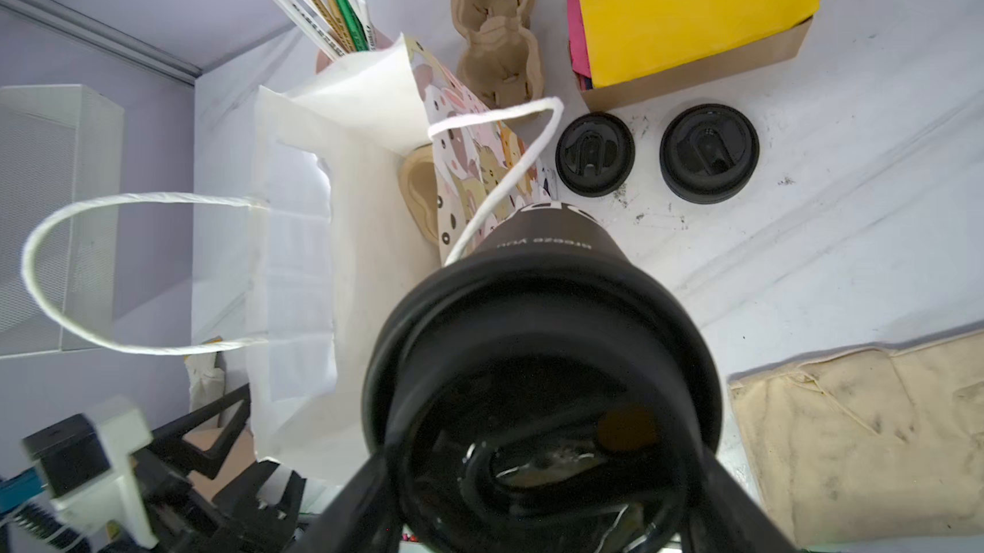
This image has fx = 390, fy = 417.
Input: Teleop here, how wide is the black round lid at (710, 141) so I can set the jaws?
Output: 0.086 m.
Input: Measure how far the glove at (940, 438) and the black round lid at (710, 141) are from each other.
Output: 0.285 m.
